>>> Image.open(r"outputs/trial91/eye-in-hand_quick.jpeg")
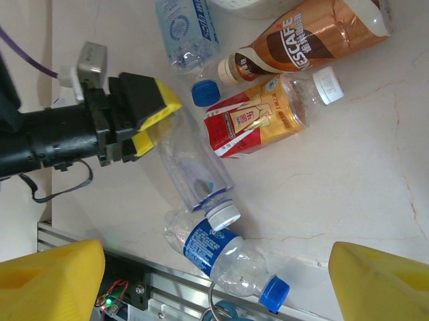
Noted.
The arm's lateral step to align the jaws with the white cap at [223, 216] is 0.8 cm to the right.
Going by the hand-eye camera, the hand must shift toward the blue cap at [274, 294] down.
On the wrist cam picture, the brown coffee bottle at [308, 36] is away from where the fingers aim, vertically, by 6.6 cm up.
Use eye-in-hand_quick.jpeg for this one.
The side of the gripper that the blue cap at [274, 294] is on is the right.
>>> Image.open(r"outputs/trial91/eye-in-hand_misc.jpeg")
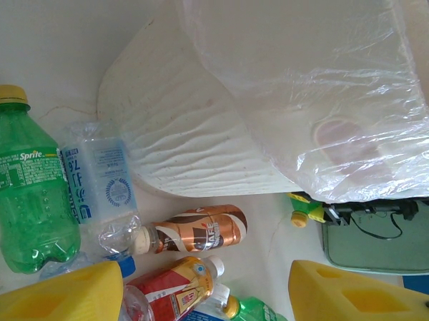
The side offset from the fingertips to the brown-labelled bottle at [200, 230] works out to 0.3 cm to the left.
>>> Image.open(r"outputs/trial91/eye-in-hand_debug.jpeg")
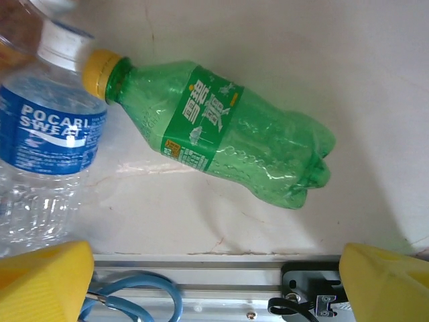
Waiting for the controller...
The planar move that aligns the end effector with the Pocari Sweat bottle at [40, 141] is 10.6 cm to the left and 1.2 cm up.
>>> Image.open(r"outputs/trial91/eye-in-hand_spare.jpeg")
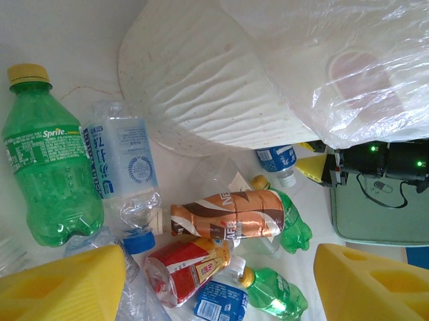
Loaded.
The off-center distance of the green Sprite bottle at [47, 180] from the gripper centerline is 14.0 cm to the left.
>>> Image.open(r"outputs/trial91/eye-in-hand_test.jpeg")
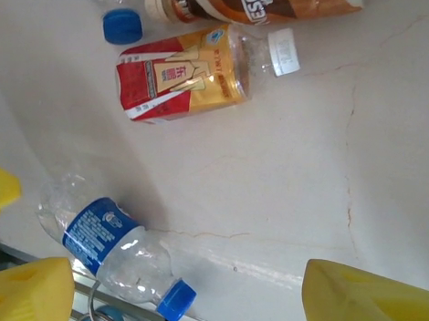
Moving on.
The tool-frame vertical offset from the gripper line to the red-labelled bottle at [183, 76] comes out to 0.5 cm up.
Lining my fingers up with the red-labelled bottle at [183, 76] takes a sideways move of 0.3 cm to the left.
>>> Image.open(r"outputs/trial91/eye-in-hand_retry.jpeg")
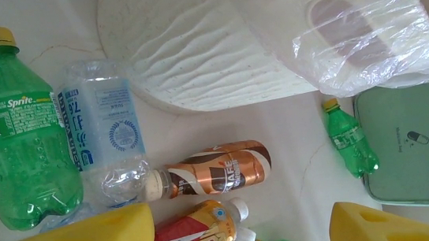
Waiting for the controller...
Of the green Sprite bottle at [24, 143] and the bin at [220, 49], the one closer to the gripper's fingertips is the bin.
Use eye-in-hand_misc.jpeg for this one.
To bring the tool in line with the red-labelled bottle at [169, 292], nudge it left.
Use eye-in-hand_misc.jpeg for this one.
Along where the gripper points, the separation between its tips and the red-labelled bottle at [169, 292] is 14.2 cm.
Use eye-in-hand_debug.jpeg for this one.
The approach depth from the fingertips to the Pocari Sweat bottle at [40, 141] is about 7.5 cm.
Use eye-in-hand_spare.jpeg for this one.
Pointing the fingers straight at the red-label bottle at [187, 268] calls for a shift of 3.2 cm to the left and 16.3 cm down.
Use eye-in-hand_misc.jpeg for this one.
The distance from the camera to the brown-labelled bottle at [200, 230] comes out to 34.9 cm.
